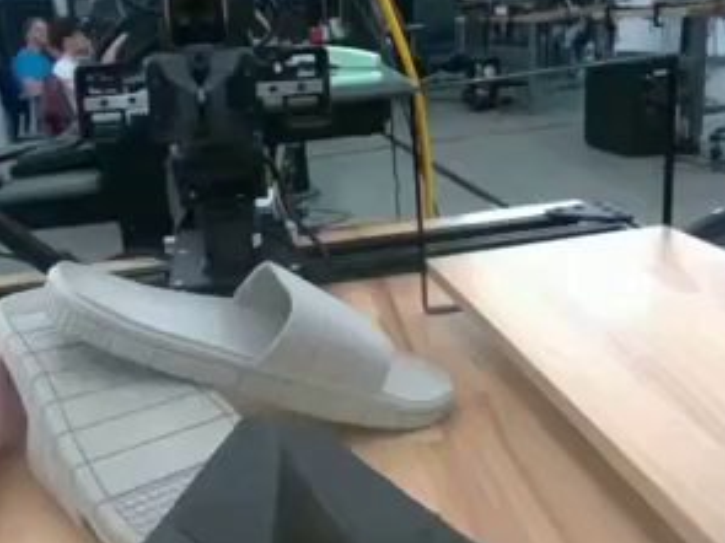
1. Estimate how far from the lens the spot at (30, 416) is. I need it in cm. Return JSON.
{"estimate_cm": 42.1}
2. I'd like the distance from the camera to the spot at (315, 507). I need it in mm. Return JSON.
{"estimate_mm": 82}
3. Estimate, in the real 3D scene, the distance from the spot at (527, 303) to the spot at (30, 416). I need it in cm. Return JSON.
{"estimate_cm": 32.9}
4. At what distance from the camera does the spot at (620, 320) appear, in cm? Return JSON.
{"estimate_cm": 52.2}
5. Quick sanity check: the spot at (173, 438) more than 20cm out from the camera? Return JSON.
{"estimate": true}
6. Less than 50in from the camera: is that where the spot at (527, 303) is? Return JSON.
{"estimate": true}
